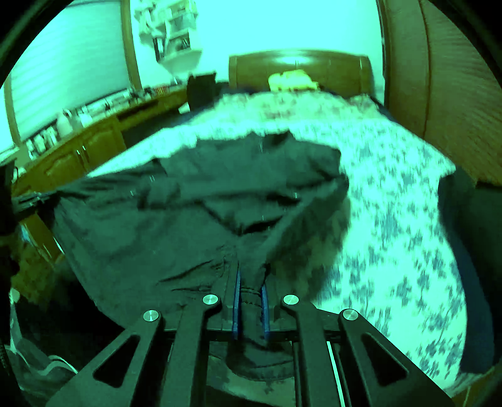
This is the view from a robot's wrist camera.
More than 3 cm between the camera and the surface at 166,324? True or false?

True.

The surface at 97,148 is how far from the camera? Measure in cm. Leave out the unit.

94.5

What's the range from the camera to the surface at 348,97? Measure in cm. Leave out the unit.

136.3

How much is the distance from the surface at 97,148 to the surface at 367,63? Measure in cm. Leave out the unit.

227.5

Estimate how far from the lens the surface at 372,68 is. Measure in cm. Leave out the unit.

117.4

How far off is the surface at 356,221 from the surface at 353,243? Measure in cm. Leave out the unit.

4.8

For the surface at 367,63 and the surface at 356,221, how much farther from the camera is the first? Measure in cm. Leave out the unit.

87.6

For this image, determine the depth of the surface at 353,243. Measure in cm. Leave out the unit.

24.6

